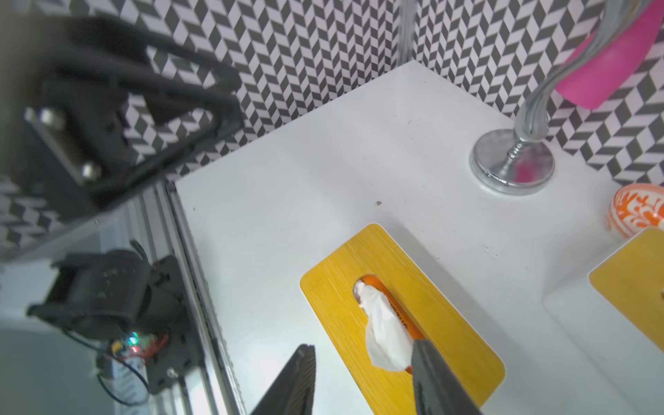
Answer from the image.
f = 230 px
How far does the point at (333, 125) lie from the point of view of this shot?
571 mm
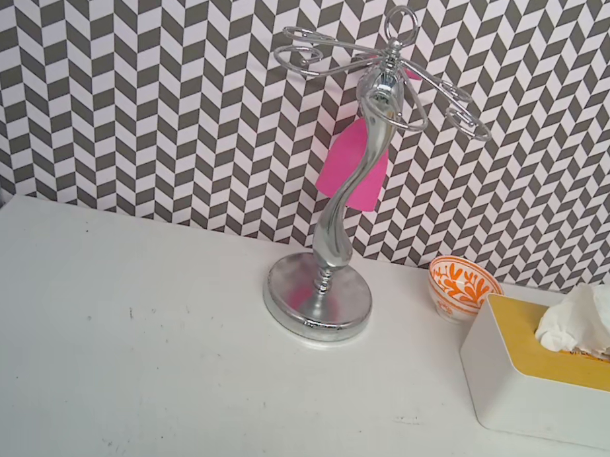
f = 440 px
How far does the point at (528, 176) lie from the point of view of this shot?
667 mm
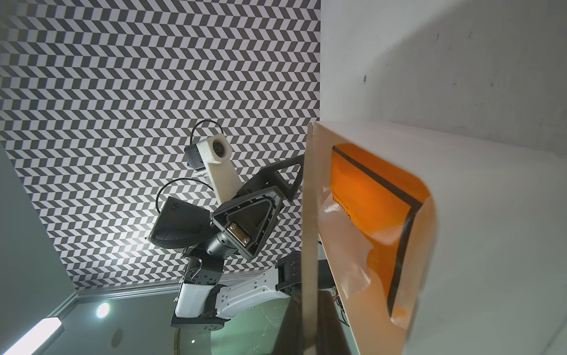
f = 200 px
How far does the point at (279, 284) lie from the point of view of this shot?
410 mm
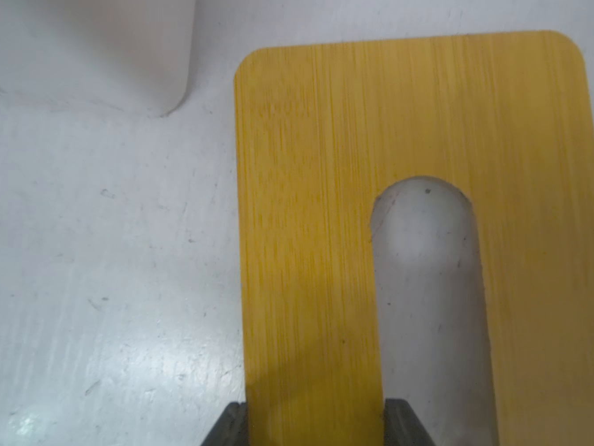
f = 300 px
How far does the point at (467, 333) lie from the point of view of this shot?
111 mm
